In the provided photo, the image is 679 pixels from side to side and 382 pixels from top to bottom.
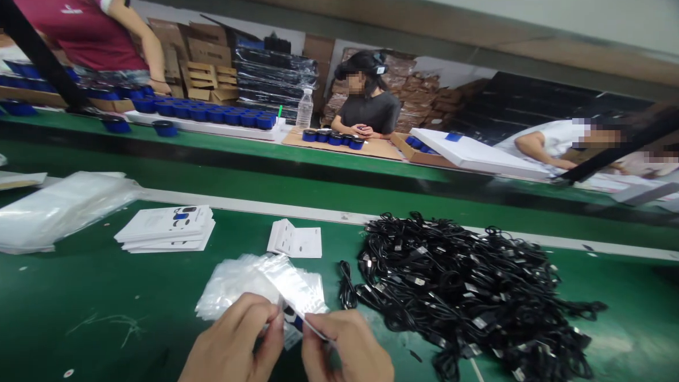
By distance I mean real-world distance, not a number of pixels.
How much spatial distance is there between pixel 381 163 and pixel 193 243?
666 mm

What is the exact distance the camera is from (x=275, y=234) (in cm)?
30.7

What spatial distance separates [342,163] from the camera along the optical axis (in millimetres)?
669

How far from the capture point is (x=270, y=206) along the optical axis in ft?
1.288

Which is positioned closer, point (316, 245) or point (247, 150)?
point (316, 245)

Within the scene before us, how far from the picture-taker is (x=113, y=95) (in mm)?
583

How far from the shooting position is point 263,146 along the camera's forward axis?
65.6 centimetres

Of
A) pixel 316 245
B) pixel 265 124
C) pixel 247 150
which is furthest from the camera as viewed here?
pixel 265 124

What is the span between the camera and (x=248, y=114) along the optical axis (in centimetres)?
67.1

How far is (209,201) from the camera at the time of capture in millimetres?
371

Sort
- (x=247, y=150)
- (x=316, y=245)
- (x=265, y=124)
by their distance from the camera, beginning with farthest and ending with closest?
(x=265, y=124) > (x=247, y=150) > (x=316, y=245)

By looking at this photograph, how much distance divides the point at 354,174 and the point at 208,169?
53.3 centimetres

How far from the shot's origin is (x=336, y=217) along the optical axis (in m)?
0.418

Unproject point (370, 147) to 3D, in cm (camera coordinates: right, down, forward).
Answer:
(14.2, -27.1, 85.4)

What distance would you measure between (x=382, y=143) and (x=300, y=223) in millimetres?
761

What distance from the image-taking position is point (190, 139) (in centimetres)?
59.1

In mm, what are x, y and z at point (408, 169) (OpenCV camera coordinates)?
(270, -112, 743)

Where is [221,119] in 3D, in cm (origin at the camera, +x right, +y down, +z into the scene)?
(-45.5, -36.8, 64.5)

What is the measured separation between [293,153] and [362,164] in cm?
26.7

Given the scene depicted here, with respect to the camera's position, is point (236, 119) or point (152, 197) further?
point (236, 119)

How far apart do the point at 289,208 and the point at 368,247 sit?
19.6 cm

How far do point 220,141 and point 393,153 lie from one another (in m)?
0.727
